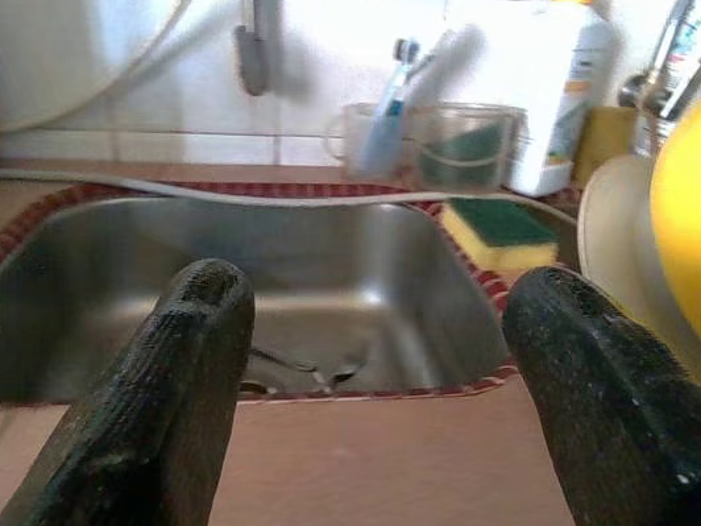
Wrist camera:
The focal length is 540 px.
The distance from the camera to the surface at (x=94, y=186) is 55cm.
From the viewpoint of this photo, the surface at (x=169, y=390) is 6cm away.
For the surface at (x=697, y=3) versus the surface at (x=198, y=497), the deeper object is the surface at (x=697, y=3).
